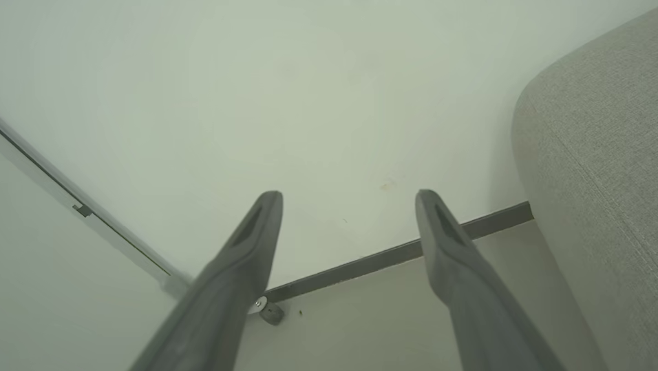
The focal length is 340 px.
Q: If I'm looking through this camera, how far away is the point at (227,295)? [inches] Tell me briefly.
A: From the viewpoint of this photo, the point at (227,295) is 2.9 in away.
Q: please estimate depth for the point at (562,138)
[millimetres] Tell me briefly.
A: Seen from the camera, the point at (562,138) lies at a depth of 311 mm.
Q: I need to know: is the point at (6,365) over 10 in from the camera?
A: Yep.
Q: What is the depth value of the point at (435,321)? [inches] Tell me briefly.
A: The z-distance from the camera to the point at (435,321) is 24.2 in.
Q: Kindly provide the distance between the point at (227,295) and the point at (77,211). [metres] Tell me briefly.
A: The Euclidean distance from the point at (227,295) to the point at (77,211) measures 0.908 m.
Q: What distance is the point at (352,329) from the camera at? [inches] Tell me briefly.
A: The camera is separated from the point at (352,329) by 28.3 in.
